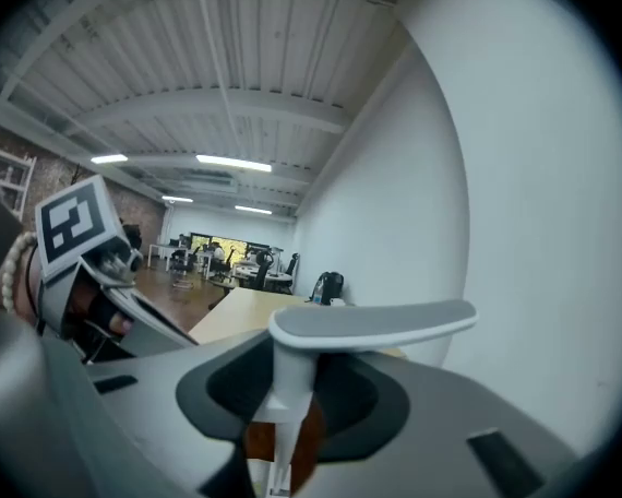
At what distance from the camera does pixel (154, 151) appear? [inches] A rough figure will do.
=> 99 inches
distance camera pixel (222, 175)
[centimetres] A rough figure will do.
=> 394 centimetres
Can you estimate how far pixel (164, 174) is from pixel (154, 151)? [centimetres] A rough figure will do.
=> 115 centimetres
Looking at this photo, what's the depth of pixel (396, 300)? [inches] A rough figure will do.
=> 34 inches
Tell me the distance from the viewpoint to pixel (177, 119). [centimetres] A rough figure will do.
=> 179 centimetres
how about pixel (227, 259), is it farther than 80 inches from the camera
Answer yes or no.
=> yes
